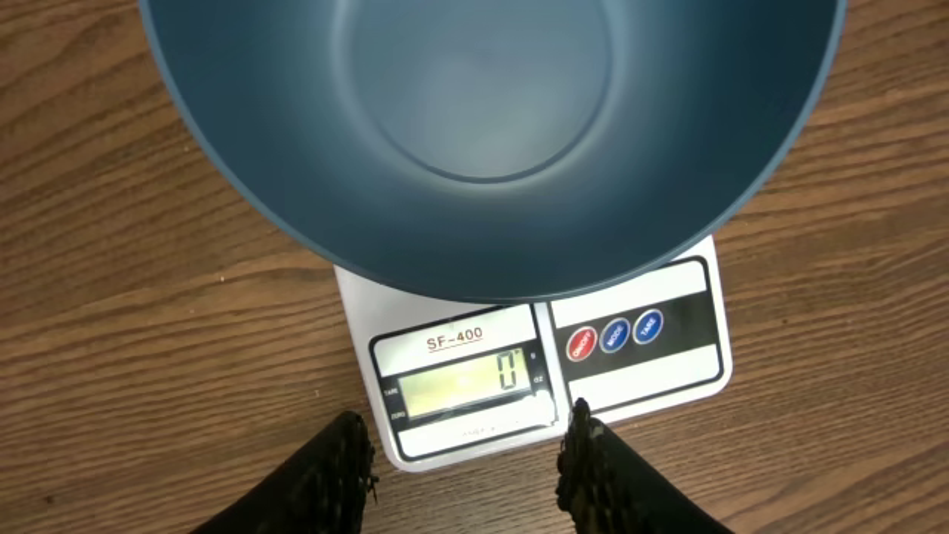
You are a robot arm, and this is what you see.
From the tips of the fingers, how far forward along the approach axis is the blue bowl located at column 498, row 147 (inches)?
The blue bowl located at column 498, row 147 is 4.4 in ahead.

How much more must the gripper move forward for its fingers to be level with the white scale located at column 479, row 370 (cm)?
Around 8.8 cm to go.

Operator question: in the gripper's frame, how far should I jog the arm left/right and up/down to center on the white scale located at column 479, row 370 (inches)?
Go 0.1 in to the right and 2.0 in down.

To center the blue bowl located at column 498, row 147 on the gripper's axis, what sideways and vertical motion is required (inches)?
To center the blue bowl located at column 498, row 147 on the tool axis, the gripper moves 0.4 in to the right and 1.3 in up.

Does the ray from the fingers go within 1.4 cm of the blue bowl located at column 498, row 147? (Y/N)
N

